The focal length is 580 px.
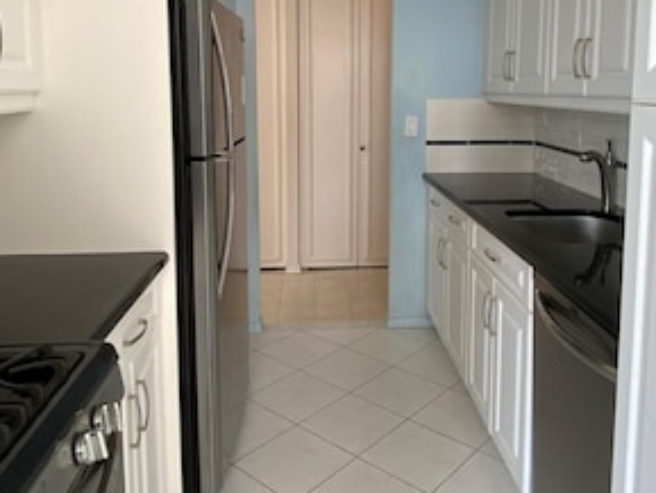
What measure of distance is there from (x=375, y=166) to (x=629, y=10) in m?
3.04

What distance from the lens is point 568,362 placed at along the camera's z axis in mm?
1544

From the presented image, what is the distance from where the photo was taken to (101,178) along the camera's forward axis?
68.0 inches

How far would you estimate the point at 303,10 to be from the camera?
4196 millimetres

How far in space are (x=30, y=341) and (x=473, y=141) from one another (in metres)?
2.56

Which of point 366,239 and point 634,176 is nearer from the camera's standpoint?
point 634,176

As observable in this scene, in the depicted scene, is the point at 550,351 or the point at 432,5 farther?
the point at 432,5

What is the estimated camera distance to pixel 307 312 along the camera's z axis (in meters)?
3.89

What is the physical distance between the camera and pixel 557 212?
91.6 inches

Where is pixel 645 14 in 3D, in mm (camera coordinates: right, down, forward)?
(580, -422, 951)

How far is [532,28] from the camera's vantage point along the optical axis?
2351mm

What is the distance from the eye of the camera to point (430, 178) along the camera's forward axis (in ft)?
10.2

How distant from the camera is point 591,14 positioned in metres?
1.83

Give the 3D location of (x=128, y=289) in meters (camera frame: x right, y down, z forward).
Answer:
(-0.49, 0.09, 1.52)

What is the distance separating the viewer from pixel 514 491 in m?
2.18

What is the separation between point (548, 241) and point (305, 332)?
1.87 metres

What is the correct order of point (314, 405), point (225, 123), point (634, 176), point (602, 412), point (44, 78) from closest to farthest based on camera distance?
1. point (634, 176)
2. point (602, 412)
3. point (44, 78)
4. point (225, 123)
5. point (314, 405)

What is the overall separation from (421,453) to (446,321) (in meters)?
0.78

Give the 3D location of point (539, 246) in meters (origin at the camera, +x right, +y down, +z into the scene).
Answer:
(0.67, -0.01, 1.78)

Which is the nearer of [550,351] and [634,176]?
[634,176]

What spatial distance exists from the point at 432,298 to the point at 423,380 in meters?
0.55

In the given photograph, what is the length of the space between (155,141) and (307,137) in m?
2.88

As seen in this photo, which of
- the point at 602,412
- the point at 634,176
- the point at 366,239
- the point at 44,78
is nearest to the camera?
the point at 634,176
